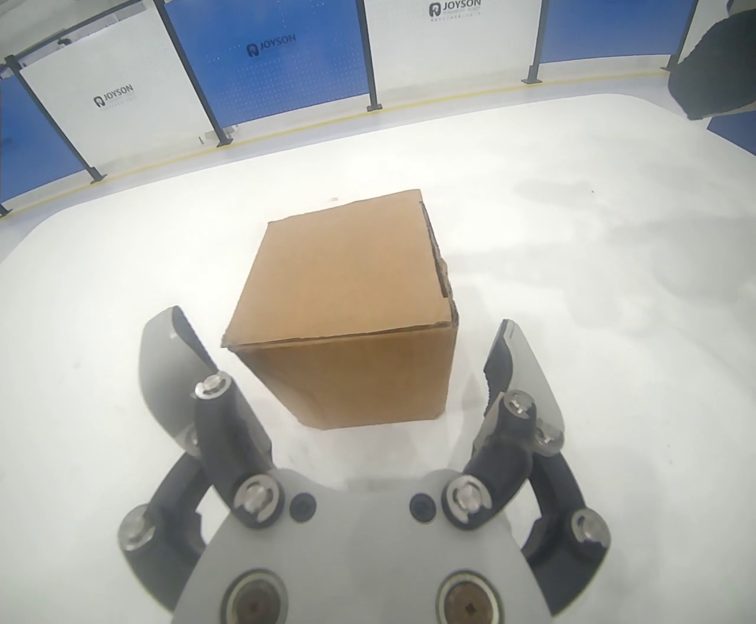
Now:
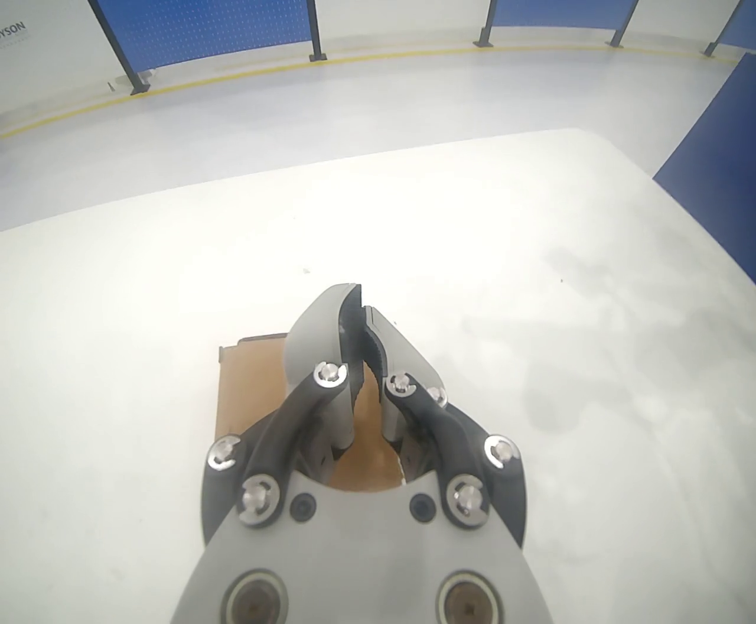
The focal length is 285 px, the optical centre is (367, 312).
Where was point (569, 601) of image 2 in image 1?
[614, 477]
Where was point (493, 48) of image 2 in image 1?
[542, 83]
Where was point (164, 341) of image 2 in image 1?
[209, 248]
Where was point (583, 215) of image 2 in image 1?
[617, 147]
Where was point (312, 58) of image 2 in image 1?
[369, 108]
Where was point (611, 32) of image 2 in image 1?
[666, 57]
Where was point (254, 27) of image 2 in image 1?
[319, 85]
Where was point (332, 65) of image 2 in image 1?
[387, 112]
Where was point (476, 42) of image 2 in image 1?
[524, 80]
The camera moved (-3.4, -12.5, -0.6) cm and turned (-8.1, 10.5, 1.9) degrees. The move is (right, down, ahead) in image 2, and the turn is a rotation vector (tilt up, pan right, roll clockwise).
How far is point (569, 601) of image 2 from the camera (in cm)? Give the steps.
In image 1: (614, 477)
Lens distortion: too large to triangulate
Estimated depth ≈ 15.5 cm
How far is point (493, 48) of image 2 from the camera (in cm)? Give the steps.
In image 1: (542, 83)
Lens distortion: too large to triangulate
Estimated depth ≈ 232.1 cm
